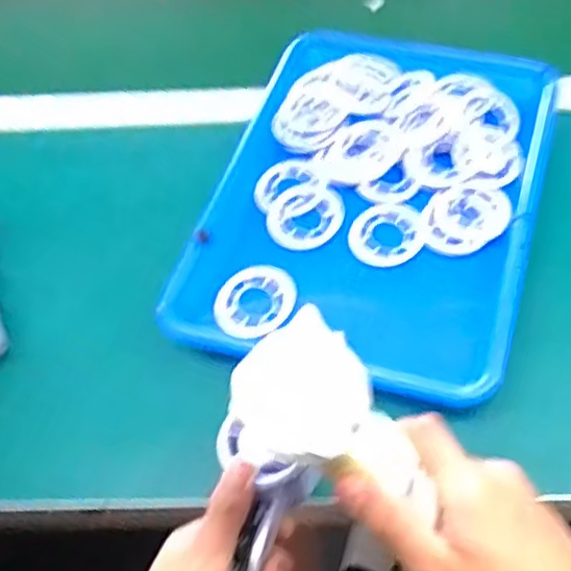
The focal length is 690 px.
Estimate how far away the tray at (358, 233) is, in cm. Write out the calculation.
Opposite edges: (467, 50), (386, 391)
Actual size ≈ 29.3 cm
Apparent size = √((467 − 386)² + (391 − 50)²) = 350 px
Distance from the camera = focal length × actual size ÷ apparent size = 690 × 29.3 ÷ 350 = 57.8 cm
